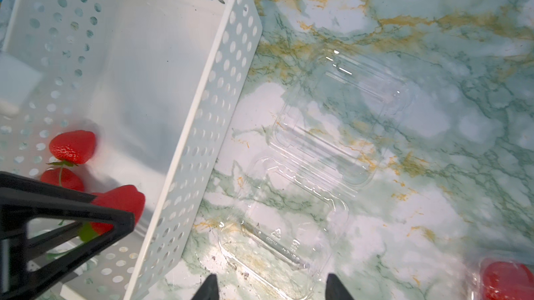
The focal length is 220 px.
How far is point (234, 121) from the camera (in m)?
0.251
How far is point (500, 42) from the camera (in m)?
0.196
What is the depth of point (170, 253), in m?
0.234
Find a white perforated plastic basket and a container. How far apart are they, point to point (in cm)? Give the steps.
White perforated plastic basket: at (140, 39), depth ≈ 27.4 cm
Container: at (285, 225), depth ≈ 23.7 cm
Difference in the image plane ≈ 26.8 cm
Depth difference = 27.4 - 23.7 = 3.7 cm
Total distance = sqrt(difference in the image plane^2 + depth difference^2) = sqrt(26.8^2 + 3.7^2) = 27.1 cm
